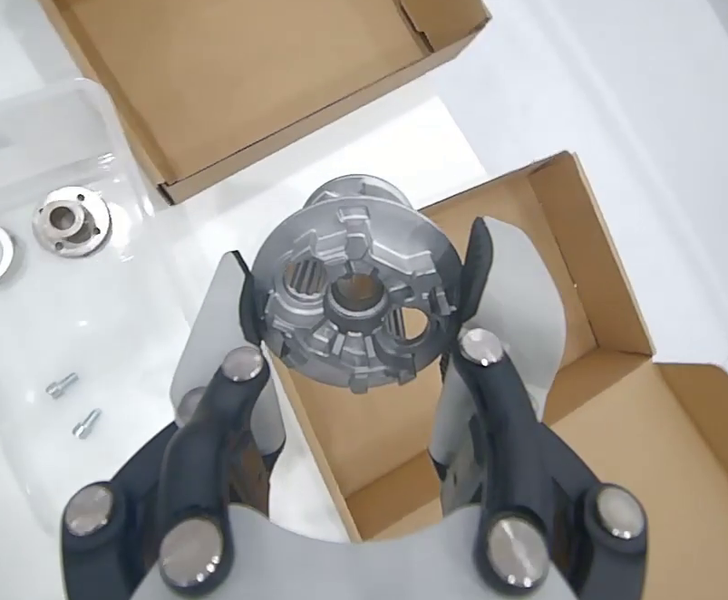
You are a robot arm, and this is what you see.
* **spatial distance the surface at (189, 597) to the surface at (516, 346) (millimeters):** 70
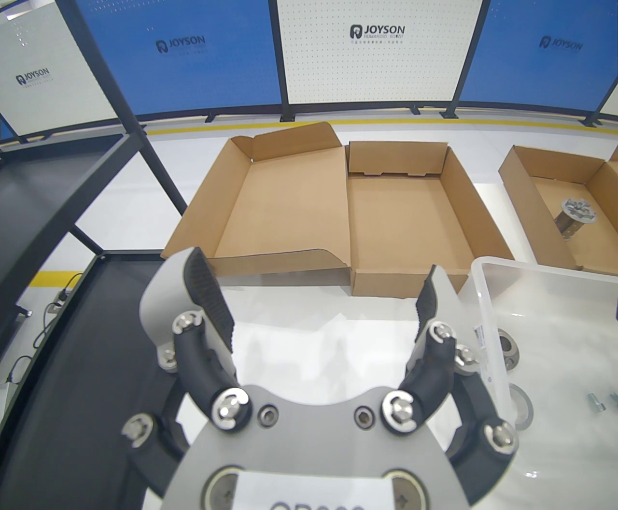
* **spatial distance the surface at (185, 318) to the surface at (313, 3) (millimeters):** 1955
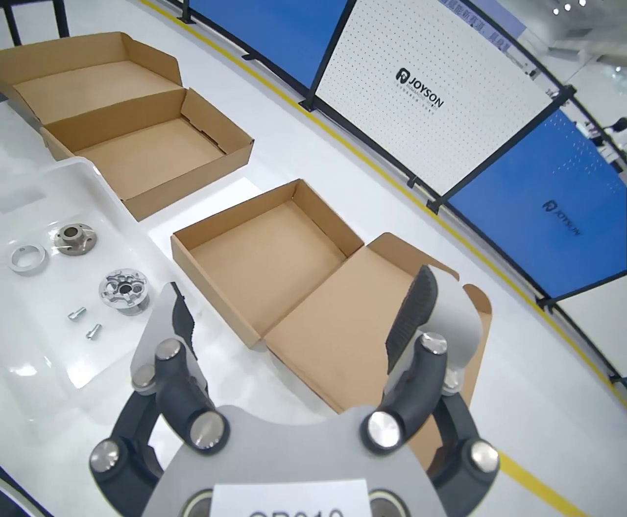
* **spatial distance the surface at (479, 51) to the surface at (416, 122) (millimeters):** 504
